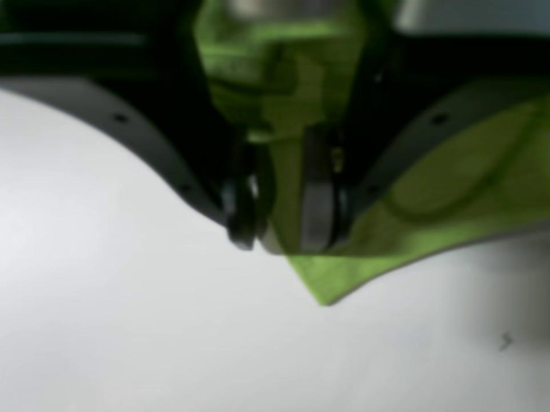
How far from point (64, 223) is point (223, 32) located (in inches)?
3.72

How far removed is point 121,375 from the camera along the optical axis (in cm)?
9.7

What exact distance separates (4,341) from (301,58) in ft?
0.47

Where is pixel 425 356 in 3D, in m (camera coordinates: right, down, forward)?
(0.055, 0.055, 0.112)

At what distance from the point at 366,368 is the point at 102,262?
0.321 feet

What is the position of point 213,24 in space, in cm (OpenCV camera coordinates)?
(-2.5, -7.5, 12.8)

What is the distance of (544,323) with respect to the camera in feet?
0.40

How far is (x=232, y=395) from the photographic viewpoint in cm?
10.0

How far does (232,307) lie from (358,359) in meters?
0.05

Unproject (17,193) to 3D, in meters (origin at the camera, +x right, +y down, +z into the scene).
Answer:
(-0.087, -0.004, 0.106)

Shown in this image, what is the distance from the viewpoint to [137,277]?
0.10 metres

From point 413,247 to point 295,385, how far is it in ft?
0.22

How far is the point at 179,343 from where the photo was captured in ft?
0.33

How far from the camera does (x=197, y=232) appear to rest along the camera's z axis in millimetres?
111

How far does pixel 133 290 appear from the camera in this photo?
103mm

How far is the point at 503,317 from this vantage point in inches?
4.73

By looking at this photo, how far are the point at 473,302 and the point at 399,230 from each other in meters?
0.04

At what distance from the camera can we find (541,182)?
129mm
